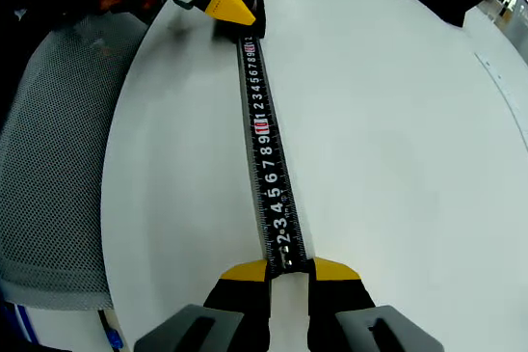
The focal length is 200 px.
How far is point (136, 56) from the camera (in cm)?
22.4
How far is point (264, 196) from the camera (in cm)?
12.0
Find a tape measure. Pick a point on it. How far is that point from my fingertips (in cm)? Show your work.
Where the fingertips would meet: pixel (296, 250), depth ~ 12.5 cm
Tape measure: pixel (274, 200), depth ~ 11.9 cm
Forward = object depth - fingertip depth = 11.9 - 12.5 = -0.6 cm
Right of the fingertips ~ -1.4 cm
Down from the fingertips ~ -3.7 cm
Distance = sqrt(forward**2 + right**2 + down**2) = sqrt((-0.6)**2 + (-1.4)**2 + (-3.7)**2) = 4.0 cm
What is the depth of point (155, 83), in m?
0.192
